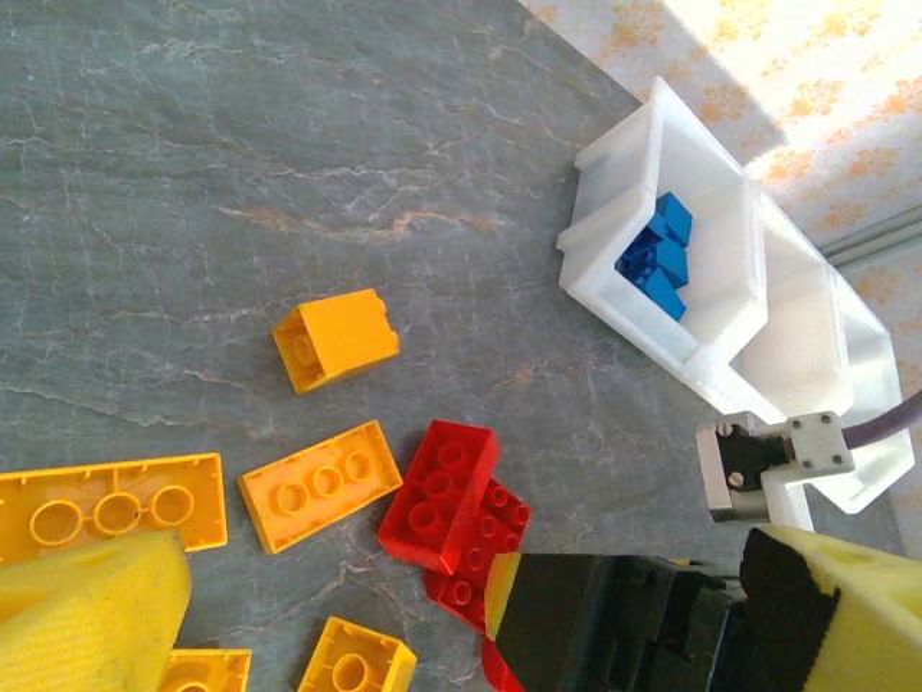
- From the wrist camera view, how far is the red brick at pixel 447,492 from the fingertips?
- I estimate 16 centimeters.
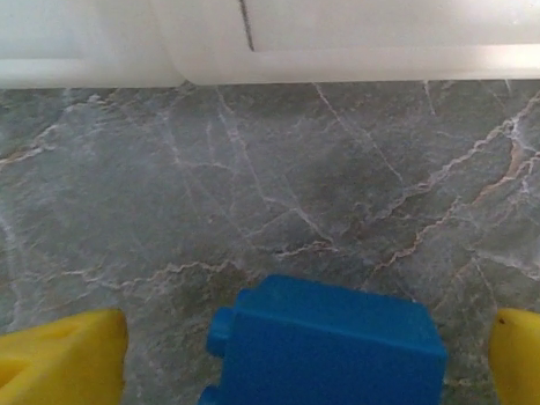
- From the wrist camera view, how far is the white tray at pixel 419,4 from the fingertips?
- I estimate 7 centimeters.
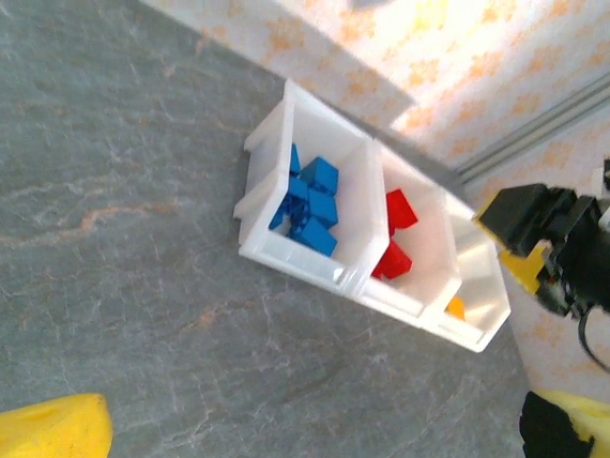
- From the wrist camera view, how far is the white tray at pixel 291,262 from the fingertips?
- I estimate 28 centimeters.
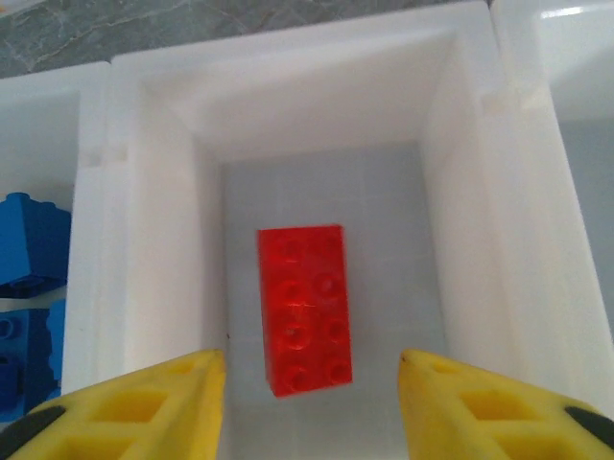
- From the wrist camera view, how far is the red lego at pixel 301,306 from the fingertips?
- I estimate 4 centimeters.
